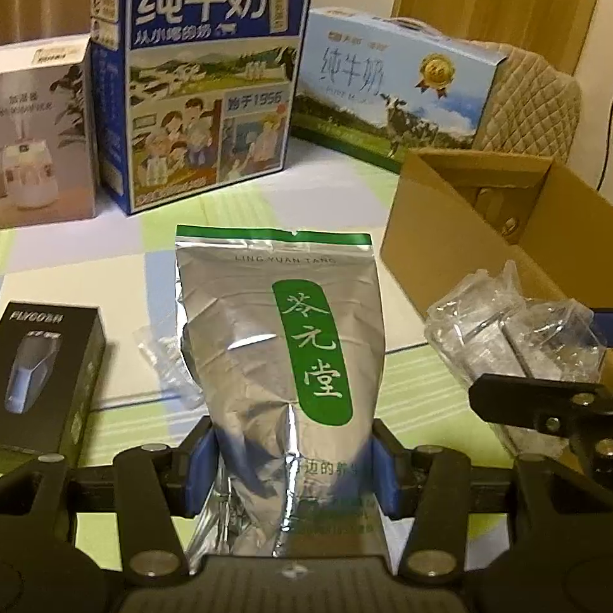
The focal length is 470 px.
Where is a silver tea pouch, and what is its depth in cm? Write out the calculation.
Position in the image: (283, 316)
Edges: (203, 392), (378, 387)
Size in pixels = sqrt((378 - 203)**2 + (392 - 387)**2) = 175 px
Actual size ~ 5.4 cm
Distance from the camera = focal length * actual size / size in pixels = 470 * 5.4 / 175 = 14.5 cm
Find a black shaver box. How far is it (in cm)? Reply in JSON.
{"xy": [30, 396], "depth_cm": 26.8}
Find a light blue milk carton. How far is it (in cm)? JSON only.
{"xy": [382, 87], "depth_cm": 57.8}
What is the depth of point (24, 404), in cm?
26.3
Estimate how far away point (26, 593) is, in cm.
4.7
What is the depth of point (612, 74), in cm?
73.6
